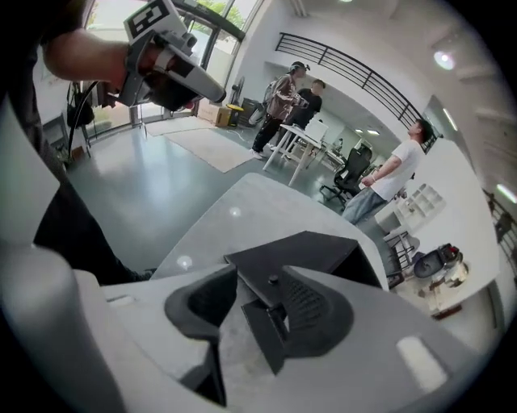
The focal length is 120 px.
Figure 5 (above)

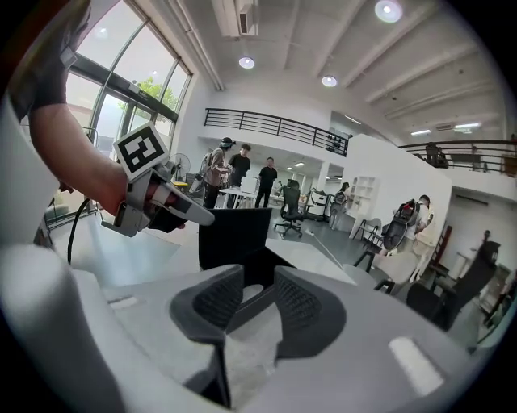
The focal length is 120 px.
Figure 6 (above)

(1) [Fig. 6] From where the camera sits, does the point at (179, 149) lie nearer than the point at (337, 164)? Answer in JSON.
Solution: {"estimate": true}
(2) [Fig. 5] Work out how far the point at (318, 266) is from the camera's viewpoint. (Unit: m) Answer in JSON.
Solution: {"estimate_m": 0.13}
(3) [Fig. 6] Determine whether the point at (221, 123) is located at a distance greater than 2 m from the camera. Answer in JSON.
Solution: {"estimate": true}
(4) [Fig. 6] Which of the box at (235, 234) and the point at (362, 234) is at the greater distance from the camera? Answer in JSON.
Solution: {"estimate": "point at (362, 234)"}
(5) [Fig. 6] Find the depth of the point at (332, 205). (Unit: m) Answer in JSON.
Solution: {"estimate_m": 3.64}
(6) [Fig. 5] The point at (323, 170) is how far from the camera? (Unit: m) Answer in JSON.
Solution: {"estimate_m": 3.49}
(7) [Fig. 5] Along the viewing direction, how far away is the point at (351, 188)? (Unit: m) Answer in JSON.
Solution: {"estimate_m": 1.81}
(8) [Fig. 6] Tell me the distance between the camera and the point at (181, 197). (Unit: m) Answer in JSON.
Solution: {"estimate_m": 0.16}
